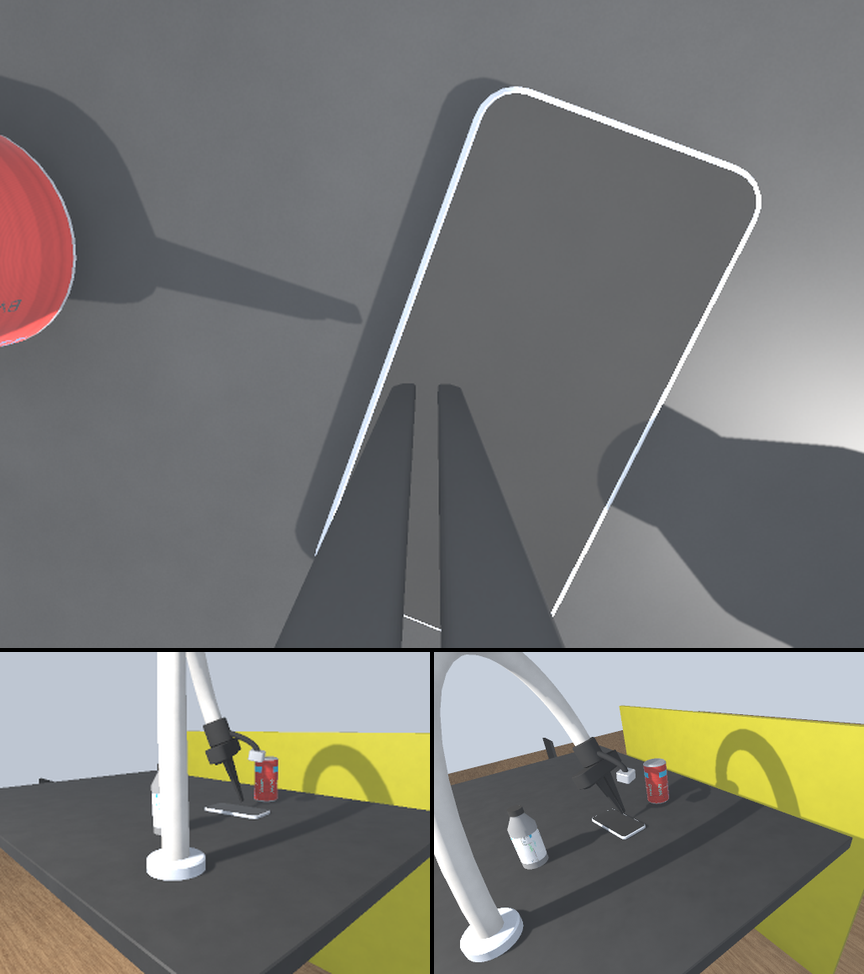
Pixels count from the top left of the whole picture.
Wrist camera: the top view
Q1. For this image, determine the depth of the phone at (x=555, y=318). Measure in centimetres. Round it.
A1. 12

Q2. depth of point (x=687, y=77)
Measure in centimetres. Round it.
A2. 11

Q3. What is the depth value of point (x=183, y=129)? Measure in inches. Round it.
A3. 5

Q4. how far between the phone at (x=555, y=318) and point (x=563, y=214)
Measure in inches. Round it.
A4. 1

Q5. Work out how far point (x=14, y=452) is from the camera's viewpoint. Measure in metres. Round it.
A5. 0.15

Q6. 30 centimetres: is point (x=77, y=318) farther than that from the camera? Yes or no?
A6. No

